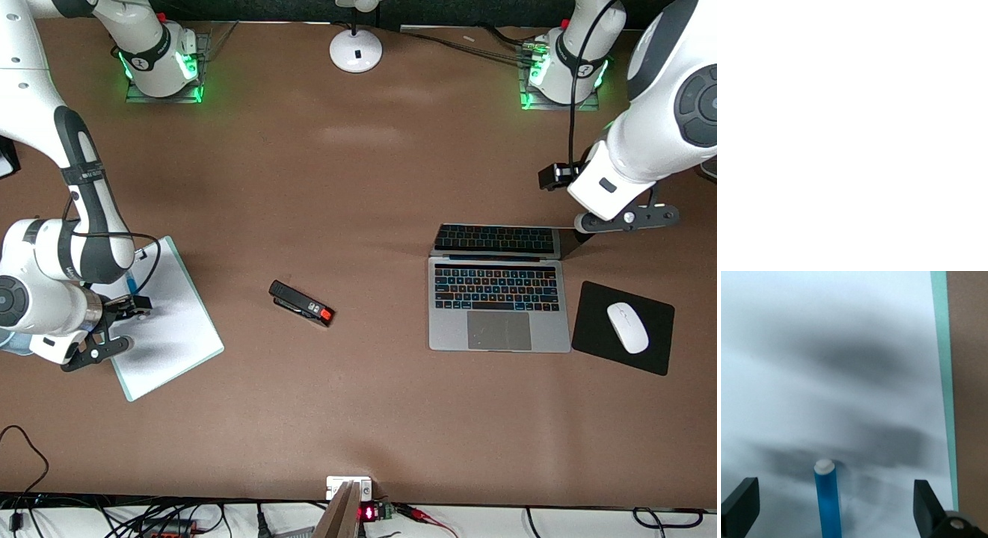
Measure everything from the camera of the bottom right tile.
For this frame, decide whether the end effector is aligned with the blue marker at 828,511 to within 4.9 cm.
Yes

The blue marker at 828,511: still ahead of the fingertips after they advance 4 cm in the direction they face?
No

